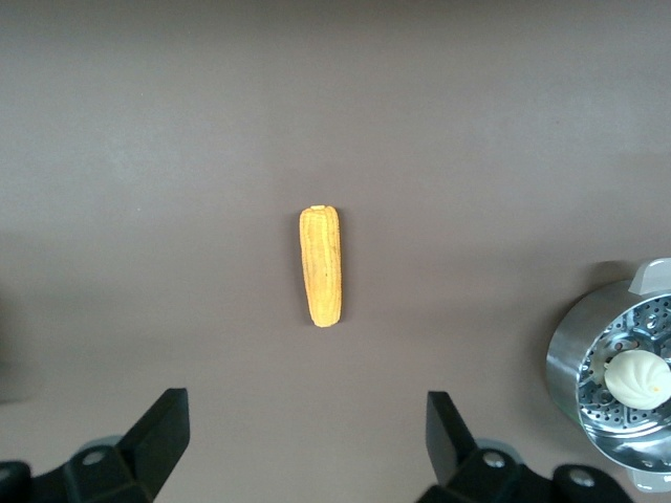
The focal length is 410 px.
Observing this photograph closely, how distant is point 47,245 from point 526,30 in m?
0.68

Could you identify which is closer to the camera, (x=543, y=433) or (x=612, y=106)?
(x=612, y=106)

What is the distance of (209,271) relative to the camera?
21.64 inches

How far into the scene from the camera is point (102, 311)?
1.833ft

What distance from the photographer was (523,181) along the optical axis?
0.53m

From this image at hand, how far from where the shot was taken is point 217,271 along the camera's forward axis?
1.803 feet

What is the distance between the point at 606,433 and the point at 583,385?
0.274 feet

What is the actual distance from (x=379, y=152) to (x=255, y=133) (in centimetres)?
16.1

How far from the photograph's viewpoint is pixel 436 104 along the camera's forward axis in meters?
0.52

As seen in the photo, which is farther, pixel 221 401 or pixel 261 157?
pixel 221 401

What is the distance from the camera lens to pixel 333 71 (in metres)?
0.51

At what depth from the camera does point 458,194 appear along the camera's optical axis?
1.749ft

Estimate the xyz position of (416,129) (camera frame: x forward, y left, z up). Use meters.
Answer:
(0.520, -0.101, 0.159)

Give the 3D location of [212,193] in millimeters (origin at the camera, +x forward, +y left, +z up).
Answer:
(532, 165, 79)

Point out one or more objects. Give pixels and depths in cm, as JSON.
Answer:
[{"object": "steel steamer pot", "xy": [577, 357], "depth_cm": 49.8}, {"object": "white bun", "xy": [640, 379], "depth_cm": 52.4}]

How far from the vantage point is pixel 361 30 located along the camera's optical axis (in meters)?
0.50

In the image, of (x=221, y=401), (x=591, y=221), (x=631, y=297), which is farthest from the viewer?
(x=221, y=401)

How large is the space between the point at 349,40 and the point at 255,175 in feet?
0.68
